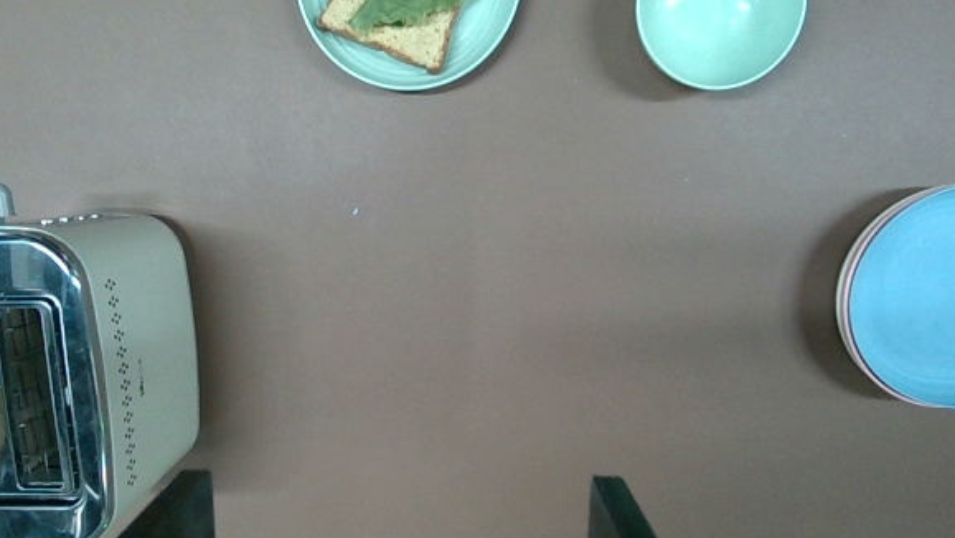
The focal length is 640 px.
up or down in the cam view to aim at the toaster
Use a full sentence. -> To aim directly at the toaster, the end effector must shift, in its own camera frame, up.
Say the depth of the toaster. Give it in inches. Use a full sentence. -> The camera sees the toaster at a depth of 17.8 inches.
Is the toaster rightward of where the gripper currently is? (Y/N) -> N
